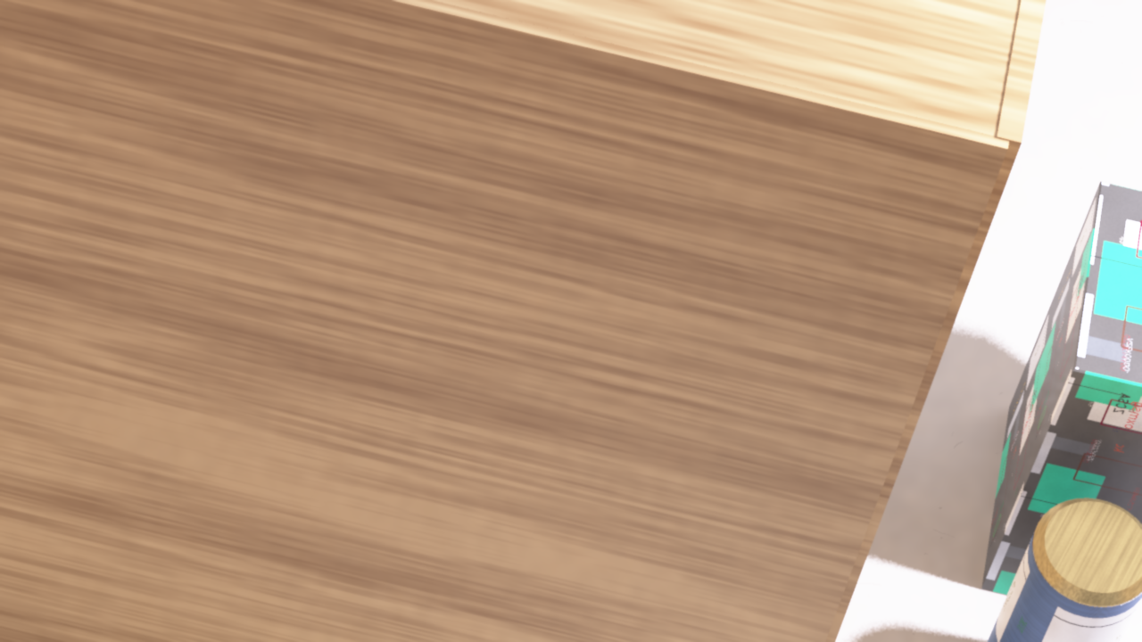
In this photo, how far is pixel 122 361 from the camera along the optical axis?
5.517 feet

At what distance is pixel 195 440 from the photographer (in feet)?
5.632

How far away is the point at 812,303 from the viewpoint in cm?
156.6

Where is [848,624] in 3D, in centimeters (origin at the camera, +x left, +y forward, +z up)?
(-12.4, 200.4, -13.6)

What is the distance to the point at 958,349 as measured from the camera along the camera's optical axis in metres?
2.096

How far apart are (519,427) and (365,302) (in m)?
0.086

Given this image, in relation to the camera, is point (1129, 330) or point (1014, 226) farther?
point (1014, 226)

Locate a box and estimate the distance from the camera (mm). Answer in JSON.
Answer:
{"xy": [1078, 389], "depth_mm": 1883}

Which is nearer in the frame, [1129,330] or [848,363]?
[848,363]

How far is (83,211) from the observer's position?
5.272 feet

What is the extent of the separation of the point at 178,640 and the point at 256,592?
0.198ft

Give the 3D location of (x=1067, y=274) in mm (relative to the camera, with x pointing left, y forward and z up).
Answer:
(-219, 1971, 21)

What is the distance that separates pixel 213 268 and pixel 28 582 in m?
0.261

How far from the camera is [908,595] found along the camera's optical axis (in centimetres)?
201.7

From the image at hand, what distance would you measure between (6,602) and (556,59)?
474 mm

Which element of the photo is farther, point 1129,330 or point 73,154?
point 1129,330

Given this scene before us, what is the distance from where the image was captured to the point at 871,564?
2.023 metres

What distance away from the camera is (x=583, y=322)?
1602 mm
